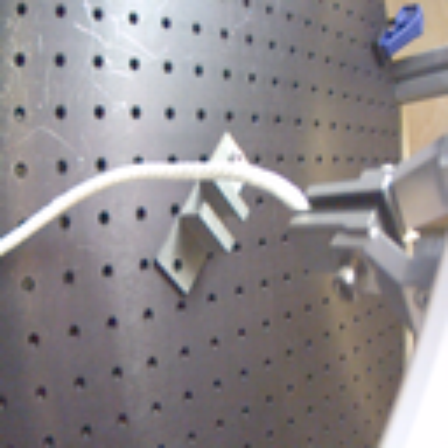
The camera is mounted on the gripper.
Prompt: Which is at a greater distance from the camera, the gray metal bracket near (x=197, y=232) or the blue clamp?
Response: The blue clamp

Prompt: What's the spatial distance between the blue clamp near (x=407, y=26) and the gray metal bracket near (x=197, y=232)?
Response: 33.1 centimetres

